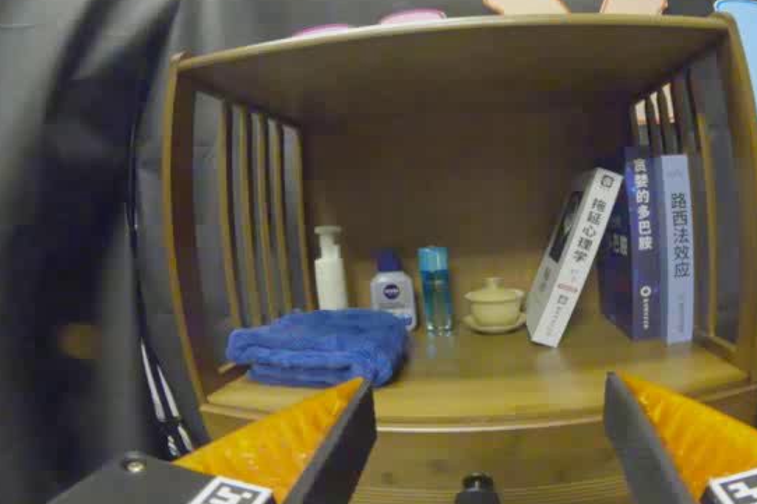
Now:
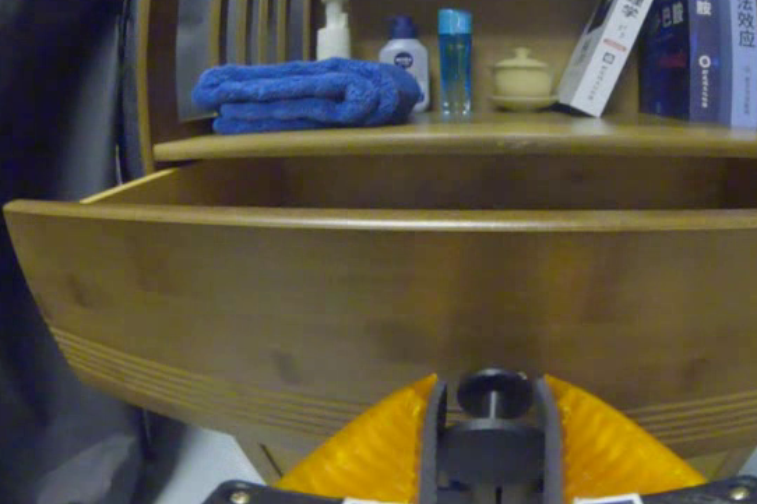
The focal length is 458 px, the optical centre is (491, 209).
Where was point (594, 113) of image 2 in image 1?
[553, 344]
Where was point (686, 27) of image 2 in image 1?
[630, 260]
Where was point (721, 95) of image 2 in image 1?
[659, 319]
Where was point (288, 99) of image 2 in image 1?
[307, 369]
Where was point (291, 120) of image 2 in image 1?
[311, 382]
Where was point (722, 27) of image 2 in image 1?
[661, 260]
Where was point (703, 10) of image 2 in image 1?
[644, 245]
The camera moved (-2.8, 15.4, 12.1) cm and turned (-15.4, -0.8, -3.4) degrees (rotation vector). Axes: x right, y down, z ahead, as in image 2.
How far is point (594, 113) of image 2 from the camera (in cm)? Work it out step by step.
Match in image 1: (553, 344)
Lens distortion: too large to triangulate
Depth ≈ 44.6 cm
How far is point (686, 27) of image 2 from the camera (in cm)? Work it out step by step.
Match in image 1: (630, 260)
Lens distortion: too large to triangulate
Depth ≈ 41.0 cm
